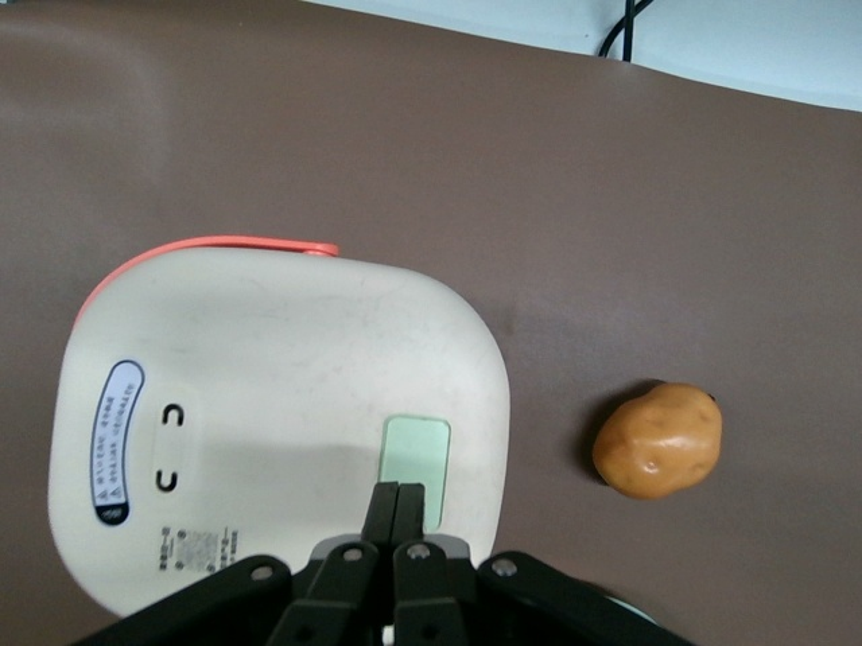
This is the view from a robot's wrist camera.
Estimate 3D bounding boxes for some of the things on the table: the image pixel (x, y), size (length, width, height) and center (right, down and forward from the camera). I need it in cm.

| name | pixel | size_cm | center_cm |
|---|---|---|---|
| orange-brown potato | [660, 443] | [8.5, 6.2, 5.5] | [15.1, 8.0, 35.6] |

